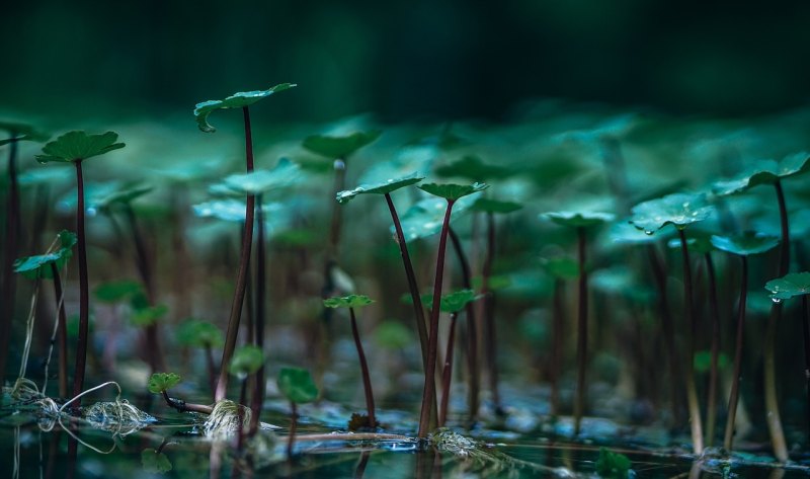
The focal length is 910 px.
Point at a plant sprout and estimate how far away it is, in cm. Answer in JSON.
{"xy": [249, 211], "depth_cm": 30.6}
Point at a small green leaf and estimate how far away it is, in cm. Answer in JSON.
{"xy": [233, 103], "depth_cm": 29.1}
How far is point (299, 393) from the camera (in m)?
0.268
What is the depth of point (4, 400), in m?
0.300
